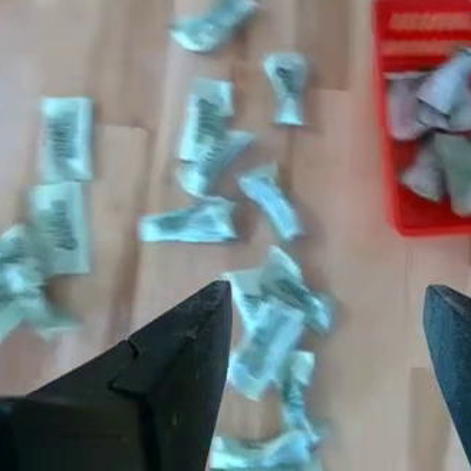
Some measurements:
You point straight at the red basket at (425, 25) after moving 7.7 centimetres to the right and 7.7 centimetres up.
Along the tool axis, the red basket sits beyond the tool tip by 23.8 centimetres.
